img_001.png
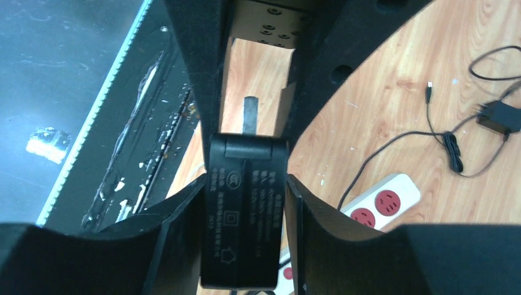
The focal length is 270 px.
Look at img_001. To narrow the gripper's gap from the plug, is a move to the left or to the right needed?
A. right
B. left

A. right

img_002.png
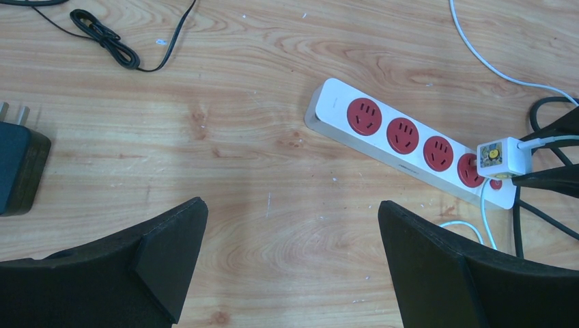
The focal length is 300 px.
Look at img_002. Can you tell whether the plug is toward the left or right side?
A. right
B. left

B. left

